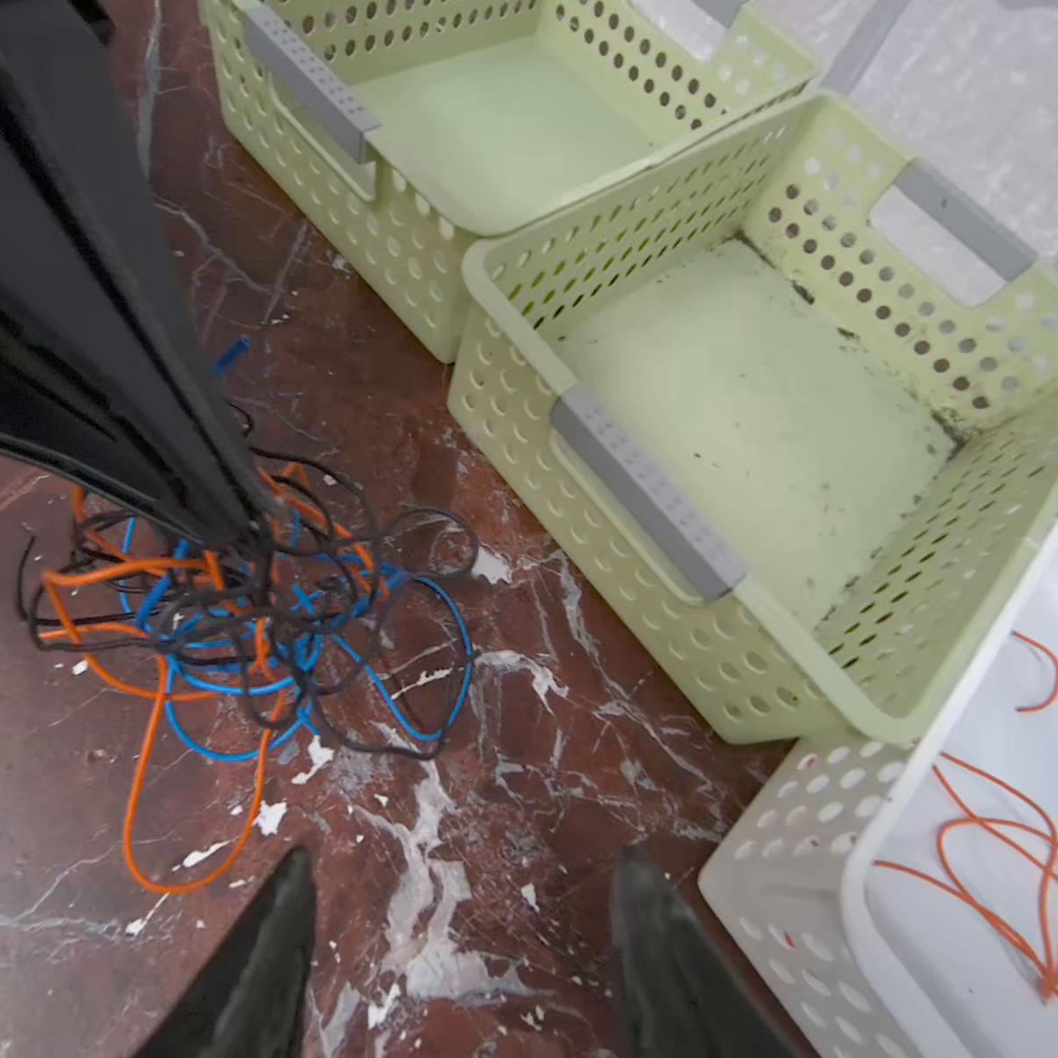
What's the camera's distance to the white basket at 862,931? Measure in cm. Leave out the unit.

14.7

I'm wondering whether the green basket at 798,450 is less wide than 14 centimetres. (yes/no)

no

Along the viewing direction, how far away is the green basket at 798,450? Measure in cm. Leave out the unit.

32.8

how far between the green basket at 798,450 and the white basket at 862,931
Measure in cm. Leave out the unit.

24.2

